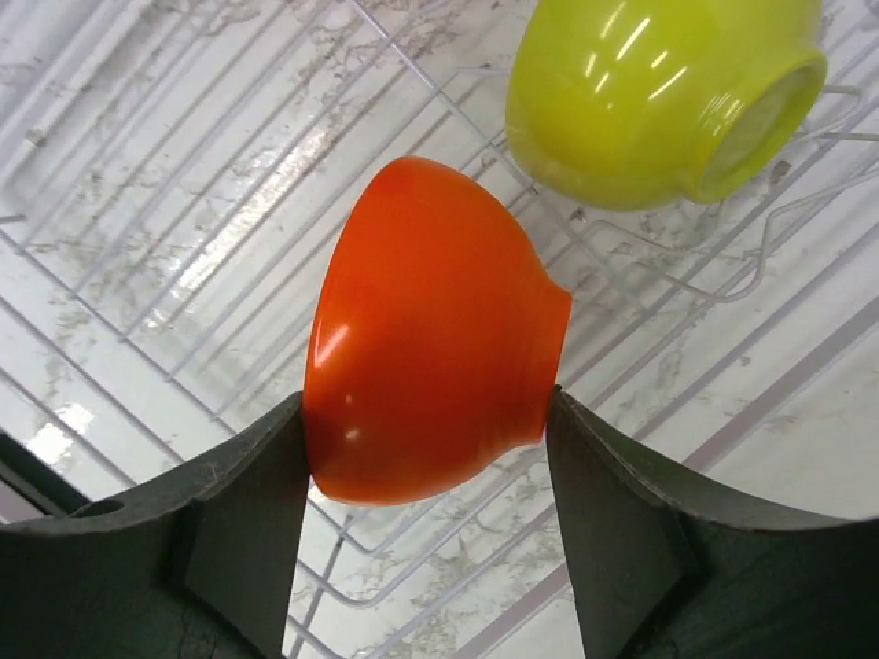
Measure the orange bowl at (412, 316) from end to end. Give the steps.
True size ≈ 8.9 cm
Edge pixels: (398, 504), (474, 182)
Apparent size = √((474 - 398)² + (504 - 182)²) = 331 px
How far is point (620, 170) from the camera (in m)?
0.18
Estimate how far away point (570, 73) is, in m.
0.16
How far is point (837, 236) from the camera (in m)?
0.27
